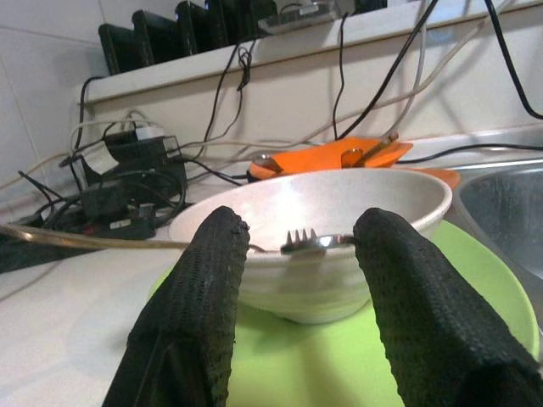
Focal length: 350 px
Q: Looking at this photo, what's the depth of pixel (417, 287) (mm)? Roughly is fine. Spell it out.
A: sixty-seven millimetres
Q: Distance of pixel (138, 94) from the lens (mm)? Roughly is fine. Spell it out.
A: six hundred eighty millimetres
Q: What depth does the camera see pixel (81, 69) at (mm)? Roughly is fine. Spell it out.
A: seven hundred sixteen millimetres
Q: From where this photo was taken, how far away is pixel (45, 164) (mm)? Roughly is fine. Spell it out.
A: six hundred twelve millimetres
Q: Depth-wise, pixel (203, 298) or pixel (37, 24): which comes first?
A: pixel (203, 298)
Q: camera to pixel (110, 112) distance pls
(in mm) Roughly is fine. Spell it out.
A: seven hundred sixteen millimetres
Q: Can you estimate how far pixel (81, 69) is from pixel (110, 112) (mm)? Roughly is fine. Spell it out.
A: one hundred fourteen millimetres
